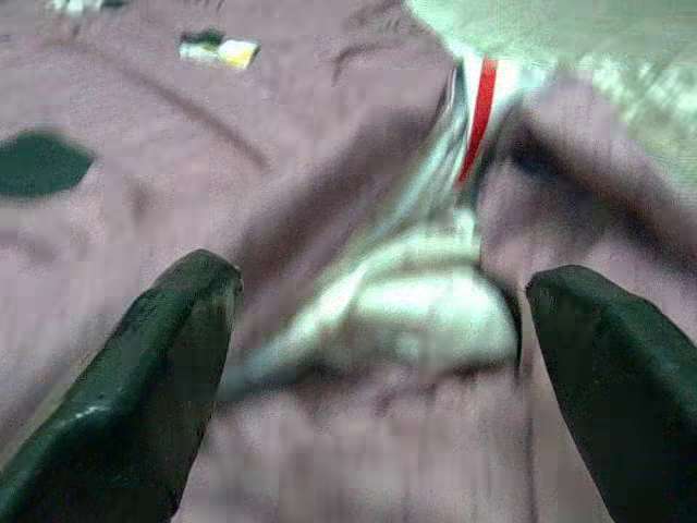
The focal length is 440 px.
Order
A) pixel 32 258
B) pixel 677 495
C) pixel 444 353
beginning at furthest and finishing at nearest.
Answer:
pixel 32 258 > pixel 444 353 > pixel 677 495

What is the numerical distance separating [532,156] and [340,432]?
0.136m

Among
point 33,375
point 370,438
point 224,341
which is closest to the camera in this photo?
point 224,341

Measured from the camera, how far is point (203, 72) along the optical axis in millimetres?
435

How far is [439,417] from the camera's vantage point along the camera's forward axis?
164 mm

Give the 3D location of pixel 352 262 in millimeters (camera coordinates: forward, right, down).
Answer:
(169, 2, 1)

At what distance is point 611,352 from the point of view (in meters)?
0.071

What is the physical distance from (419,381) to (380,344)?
25mm

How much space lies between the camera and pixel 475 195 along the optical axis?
0.208 m

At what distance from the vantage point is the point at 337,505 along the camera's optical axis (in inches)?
5.15

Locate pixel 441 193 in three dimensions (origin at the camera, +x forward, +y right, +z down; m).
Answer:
(0.199, 0.042, -0.029)

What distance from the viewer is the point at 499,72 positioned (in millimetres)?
193

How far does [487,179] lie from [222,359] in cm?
15.5

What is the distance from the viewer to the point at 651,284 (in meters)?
0.145

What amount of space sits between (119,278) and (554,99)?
17.1 cm

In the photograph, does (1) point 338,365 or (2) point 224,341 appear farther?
(1) point 338,365

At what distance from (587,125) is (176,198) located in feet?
0.735

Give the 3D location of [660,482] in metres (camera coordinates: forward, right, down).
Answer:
(0.061, 0.043, 0.031)

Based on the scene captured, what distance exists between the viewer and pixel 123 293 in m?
0.126

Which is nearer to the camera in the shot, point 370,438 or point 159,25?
point 370,438

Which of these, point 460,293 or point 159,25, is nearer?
point 460,293

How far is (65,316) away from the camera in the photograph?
12.3cm

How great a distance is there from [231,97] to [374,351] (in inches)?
11.77
